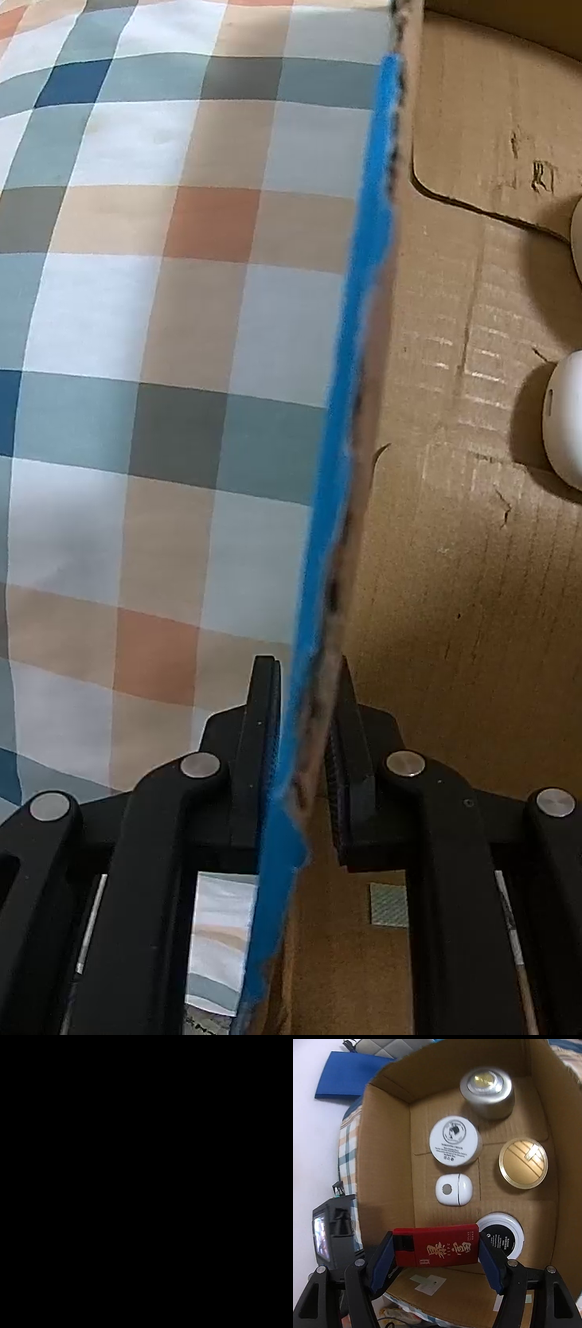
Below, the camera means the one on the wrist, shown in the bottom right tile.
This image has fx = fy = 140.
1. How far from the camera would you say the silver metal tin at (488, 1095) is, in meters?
~0.126 m.
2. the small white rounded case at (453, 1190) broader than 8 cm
No.
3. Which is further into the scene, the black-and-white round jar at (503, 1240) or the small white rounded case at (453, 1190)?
The small white rounded case.
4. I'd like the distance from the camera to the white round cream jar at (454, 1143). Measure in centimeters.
~17.4 cm.
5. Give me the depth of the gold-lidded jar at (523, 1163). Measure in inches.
~5.6 in.
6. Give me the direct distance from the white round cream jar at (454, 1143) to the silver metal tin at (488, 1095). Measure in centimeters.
~7.8 cm.
